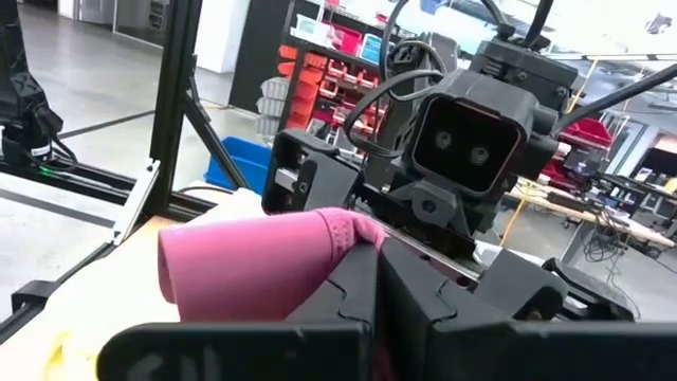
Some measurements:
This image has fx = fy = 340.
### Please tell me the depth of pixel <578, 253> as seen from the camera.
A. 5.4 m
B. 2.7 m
B

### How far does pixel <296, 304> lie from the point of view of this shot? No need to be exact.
0.1 m

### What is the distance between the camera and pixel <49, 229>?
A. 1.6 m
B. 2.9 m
A

